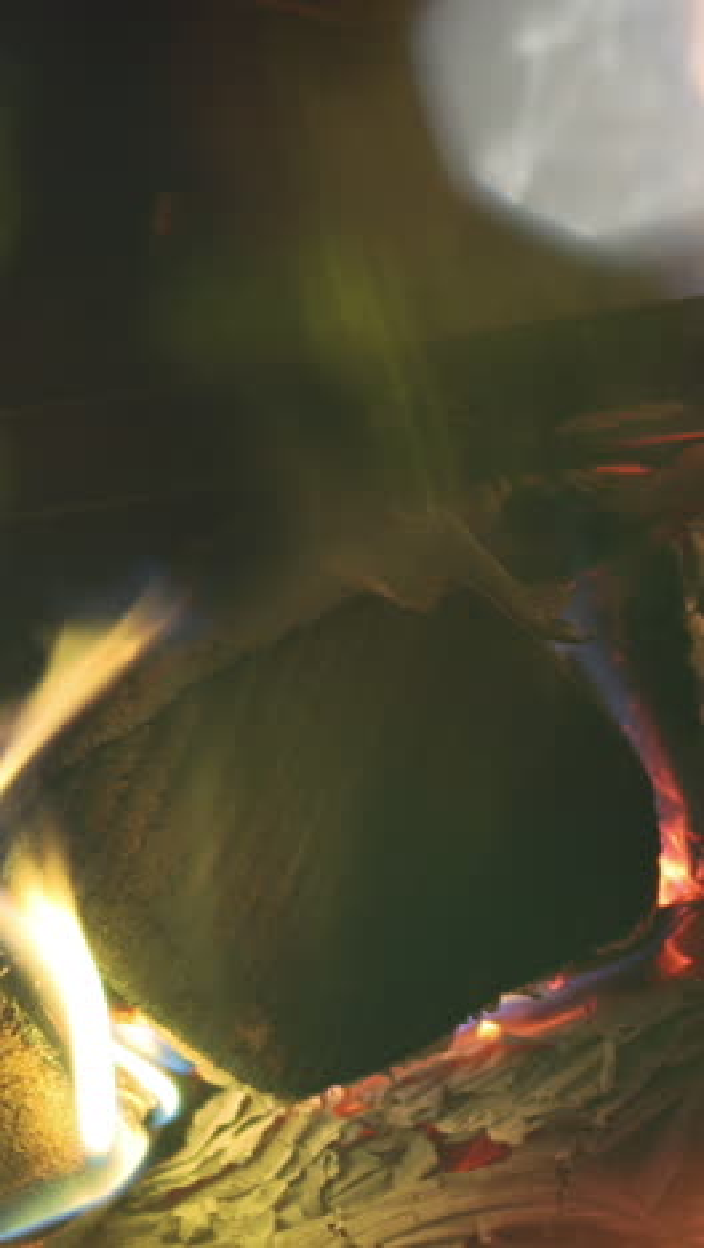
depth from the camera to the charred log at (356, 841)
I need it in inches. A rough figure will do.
11 in
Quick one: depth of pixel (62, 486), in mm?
248 mm
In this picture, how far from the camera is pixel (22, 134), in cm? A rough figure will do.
25 cm
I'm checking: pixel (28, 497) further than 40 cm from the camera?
No
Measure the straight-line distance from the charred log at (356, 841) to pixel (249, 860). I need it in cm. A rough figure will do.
2 cm
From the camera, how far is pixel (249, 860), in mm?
279 mm
